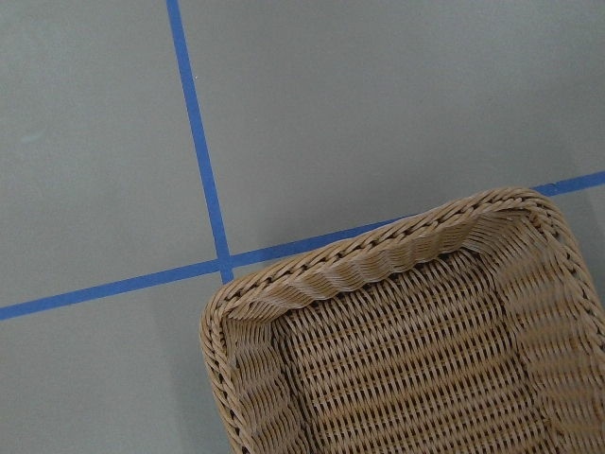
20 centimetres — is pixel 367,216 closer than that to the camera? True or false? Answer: false
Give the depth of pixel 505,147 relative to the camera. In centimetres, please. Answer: It's roughly 35.1 centimetres from the lens.
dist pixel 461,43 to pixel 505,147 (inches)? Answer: Just about 3.7 inches.
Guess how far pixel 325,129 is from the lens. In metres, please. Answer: 0.363 metres, roughly.
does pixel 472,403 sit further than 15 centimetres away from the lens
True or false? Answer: true
